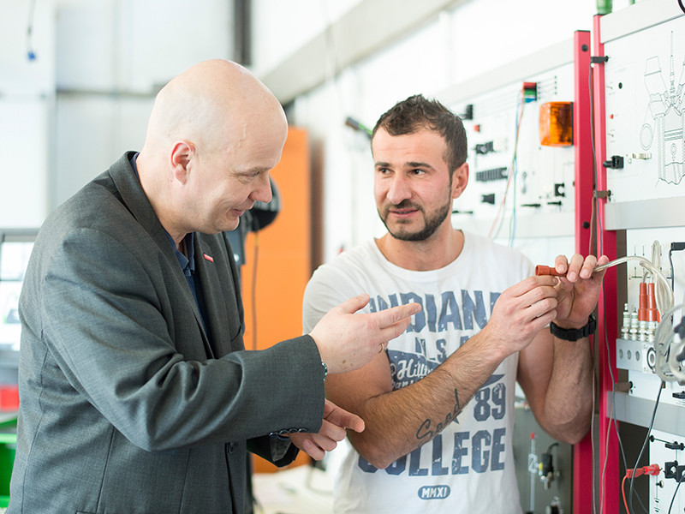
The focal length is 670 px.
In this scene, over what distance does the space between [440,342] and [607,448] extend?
0.47 meters

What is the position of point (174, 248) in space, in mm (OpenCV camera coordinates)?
(-312, -17, 1244)

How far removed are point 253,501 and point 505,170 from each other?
2.14 m

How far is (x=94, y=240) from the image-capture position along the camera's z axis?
103cm

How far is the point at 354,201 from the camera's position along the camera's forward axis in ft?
13.1

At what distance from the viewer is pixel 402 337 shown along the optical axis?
1.62 m

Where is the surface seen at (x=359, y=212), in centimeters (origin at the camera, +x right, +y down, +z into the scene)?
(10, -26, 395)

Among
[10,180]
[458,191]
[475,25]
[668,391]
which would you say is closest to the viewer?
[668,391]

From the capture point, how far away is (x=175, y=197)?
1165 millimetres

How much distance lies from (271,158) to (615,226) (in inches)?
34.5

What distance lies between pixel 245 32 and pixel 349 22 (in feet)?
8.05

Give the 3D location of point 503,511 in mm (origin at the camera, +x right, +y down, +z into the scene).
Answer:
(372, 591, 1558)

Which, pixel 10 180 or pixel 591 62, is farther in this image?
pixel 10 180

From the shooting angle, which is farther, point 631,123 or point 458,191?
point 458,191

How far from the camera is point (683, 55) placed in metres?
1.40

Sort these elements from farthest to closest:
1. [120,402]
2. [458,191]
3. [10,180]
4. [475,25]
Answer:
[10,180]
[475,25]
[458,191]
[120,402]

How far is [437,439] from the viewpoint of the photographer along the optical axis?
5.15ft

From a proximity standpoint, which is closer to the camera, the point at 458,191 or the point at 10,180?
the point at 458,191

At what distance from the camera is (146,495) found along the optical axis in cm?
109

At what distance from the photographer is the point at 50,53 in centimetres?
447

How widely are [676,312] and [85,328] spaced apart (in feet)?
3.79

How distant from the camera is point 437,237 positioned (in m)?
1.74

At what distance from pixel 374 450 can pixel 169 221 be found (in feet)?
2.24
